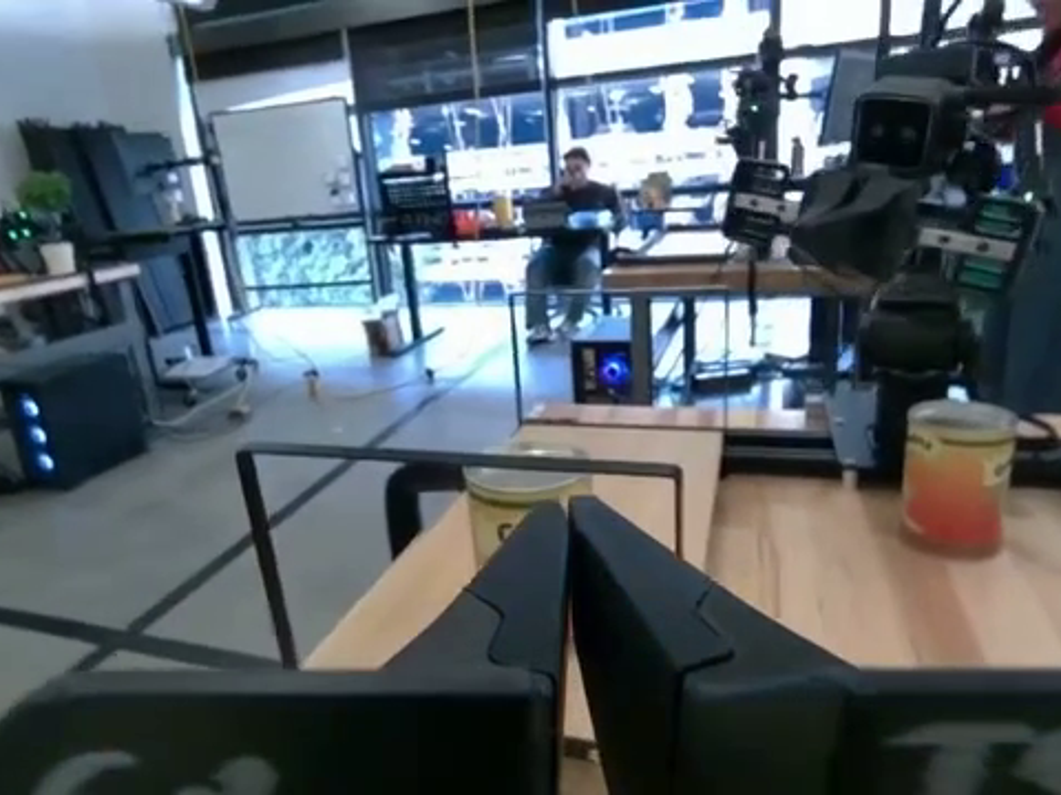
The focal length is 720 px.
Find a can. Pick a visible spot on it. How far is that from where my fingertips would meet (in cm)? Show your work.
Where the fingertips would meet: at (561, 530), depth ≈ 11.0 cm
Can: at (958, 431), depth ≈ 48.5 cm
Ahead = object depth - fingertip depth = 48.5 - 11.0 = 37.5 cm
Right of the fingertips ≈ 30.6 cm
Down from the fingertips ≈ -0.1 cm
Total distance = √(ahead² + right² + down²) = √(37.5² + 30.6² + (-0.1)²) = 48.4 cm
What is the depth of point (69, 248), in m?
3.235
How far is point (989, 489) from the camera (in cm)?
49.1
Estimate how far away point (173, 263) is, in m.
4.230
